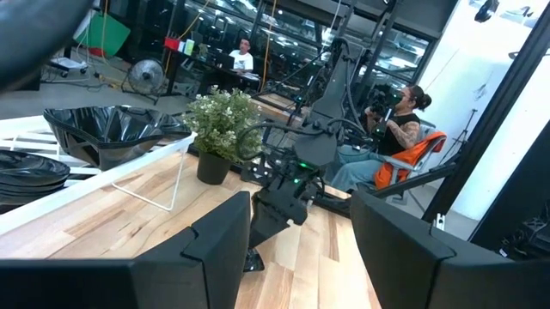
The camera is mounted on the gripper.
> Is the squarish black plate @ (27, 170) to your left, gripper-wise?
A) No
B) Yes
B
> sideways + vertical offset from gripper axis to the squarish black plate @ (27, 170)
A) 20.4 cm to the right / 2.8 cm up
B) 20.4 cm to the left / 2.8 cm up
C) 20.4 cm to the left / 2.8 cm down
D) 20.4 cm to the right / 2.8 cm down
C
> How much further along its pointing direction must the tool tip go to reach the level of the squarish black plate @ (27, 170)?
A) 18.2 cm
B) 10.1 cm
B
